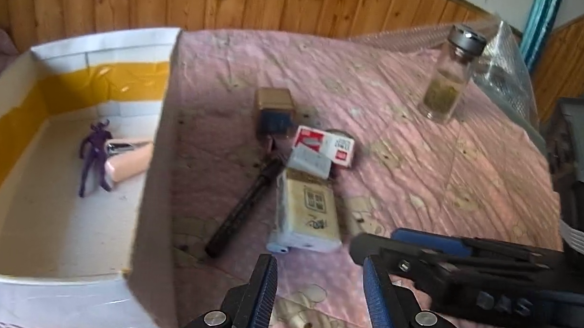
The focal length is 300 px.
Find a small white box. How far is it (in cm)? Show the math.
Pixel: (311, 158)
Edges: (290, 154), (330, 168)
Size in pixels = sqrt((330 - 290)^2 + (168 - 154)^2) = 42 px
True size: about 4.7 cm
Depth = focal length * true size / size in pixels = 300 * 4.7 / 42 = 33.6 cm
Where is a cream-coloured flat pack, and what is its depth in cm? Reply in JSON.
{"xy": [309, 213], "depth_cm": 25.7}
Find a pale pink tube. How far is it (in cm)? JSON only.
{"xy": [130, 165], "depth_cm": 25.8}
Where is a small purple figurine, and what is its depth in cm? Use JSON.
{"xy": [94, 156], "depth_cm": 26.0}
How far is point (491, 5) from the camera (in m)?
0.697
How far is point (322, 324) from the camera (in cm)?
21.9
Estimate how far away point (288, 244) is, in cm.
24.7
